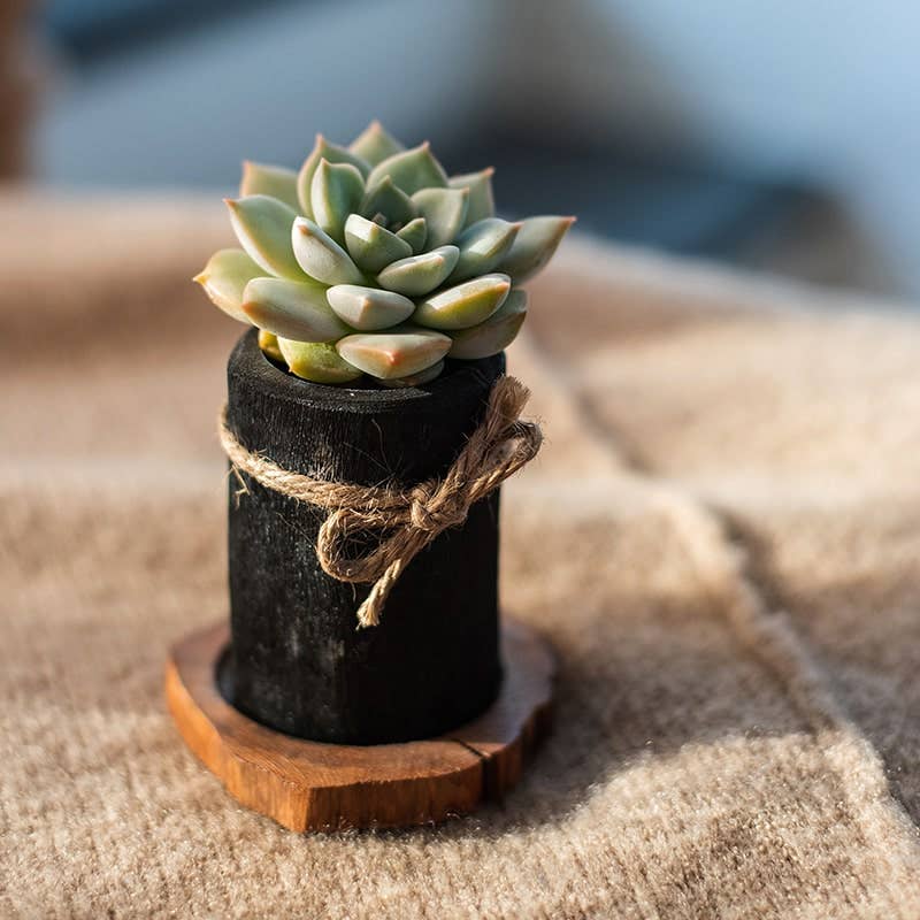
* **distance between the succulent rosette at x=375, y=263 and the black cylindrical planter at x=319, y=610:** 7.9cm
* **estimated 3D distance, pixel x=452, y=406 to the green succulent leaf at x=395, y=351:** 2.7cm
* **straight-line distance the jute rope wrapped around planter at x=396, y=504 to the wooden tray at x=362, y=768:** 6.1cm
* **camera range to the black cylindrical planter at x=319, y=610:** 47.3cm
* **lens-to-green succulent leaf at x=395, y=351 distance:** 43.8cm
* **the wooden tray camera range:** 47.2cm
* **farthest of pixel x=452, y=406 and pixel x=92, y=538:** Pixel x=92, y=538
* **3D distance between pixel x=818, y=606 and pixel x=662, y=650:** 4.9cm
